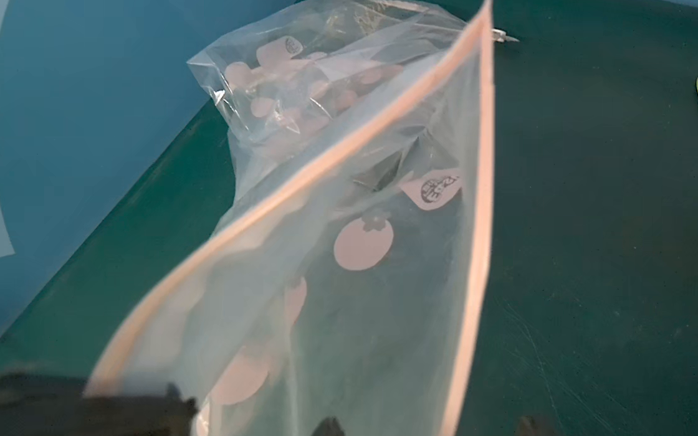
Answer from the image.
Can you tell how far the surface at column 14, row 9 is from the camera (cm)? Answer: Looks like 47.1 centimeters.
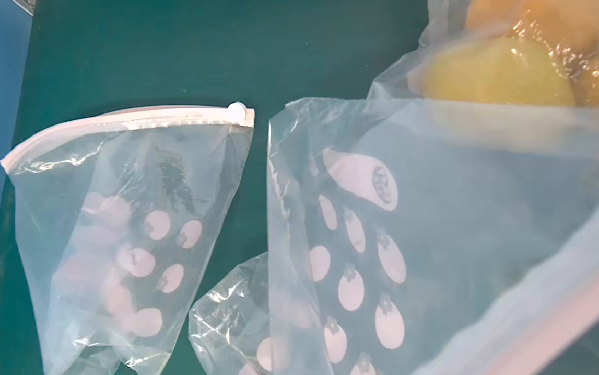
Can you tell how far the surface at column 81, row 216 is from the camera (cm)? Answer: Looks like 29.7 centimeters.
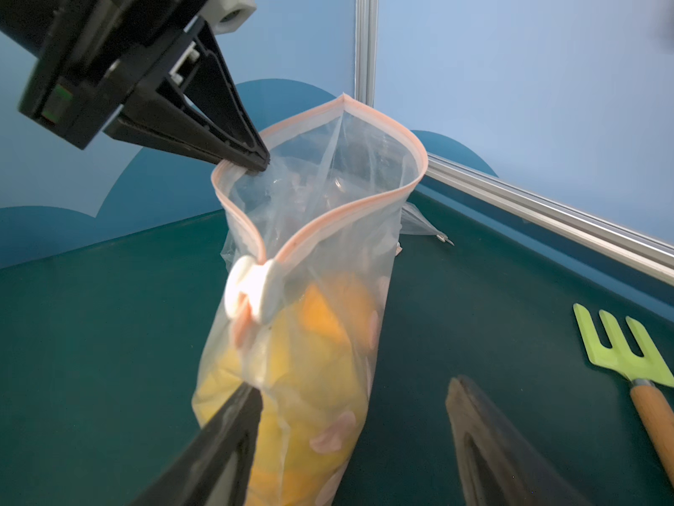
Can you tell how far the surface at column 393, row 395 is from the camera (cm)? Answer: Looks like 27.0 centimeters.
